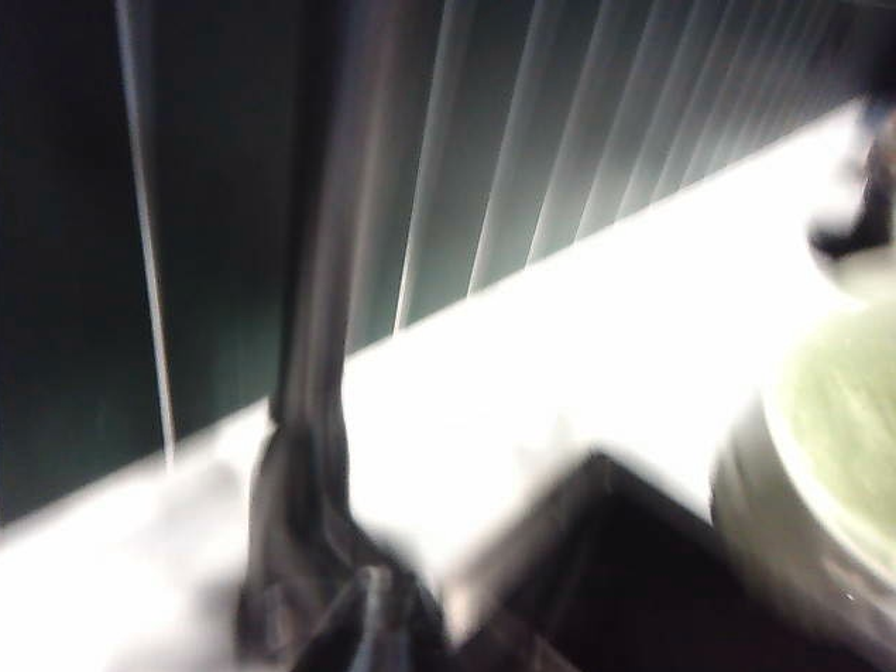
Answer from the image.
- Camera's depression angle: 37°
